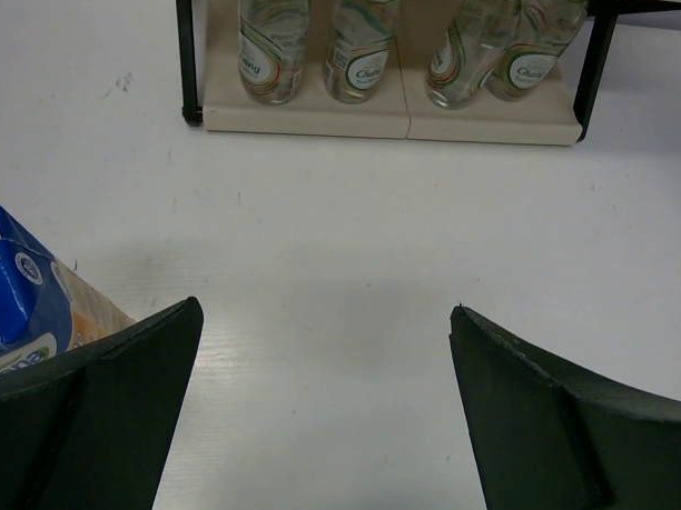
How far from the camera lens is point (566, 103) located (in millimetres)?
557

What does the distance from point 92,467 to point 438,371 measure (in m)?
0.378

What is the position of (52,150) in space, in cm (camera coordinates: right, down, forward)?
(-28.8, -10.5, 43.5)

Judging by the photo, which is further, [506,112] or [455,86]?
[506,112]

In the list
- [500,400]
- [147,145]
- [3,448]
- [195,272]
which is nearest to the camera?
[3,448]

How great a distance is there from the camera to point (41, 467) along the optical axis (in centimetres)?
7.2

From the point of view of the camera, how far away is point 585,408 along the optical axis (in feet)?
0.220

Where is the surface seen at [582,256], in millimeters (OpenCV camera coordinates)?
(285, 1, 508)

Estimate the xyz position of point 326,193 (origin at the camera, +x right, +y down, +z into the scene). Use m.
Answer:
(-0.015, -0.066, 0.474)

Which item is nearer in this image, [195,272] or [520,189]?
[195,272]

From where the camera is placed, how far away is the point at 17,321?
171 millimetres

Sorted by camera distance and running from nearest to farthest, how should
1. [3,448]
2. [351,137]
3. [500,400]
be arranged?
[3,448] → [500,400] → [351,137]

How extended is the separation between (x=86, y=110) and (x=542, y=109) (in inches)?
20.87

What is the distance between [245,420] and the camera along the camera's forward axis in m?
0.378

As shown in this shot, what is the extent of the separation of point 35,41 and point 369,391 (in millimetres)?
516

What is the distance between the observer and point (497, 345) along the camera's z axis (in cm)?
10.5

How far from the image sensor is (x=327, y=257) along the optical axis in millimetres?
448

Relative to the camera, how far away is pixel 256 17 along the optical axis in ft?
1.235

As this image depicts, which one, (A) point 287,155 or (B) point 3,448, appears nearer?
(B) point 3,448

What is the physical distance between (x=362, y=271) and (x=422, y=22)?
13.73 inches

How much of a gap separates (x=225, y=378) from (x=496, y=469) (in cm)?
32.2

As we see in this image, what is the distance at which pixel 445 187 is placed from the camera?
507mm

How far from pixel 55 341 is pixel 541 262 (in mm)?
467
